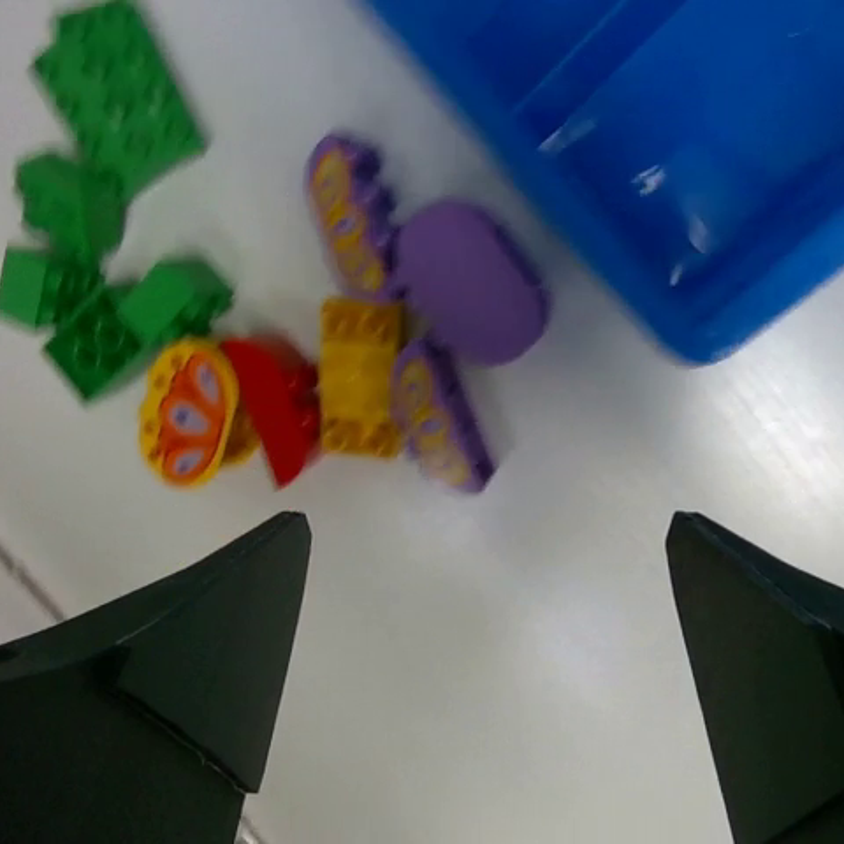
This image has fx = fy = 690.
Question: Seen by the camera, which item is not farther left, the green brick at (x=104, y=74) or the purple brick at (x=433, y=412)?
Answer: the purple brick

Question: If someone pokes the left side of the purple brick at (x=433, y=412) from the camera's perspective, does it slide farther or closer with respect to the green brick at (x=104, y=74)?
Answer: farther

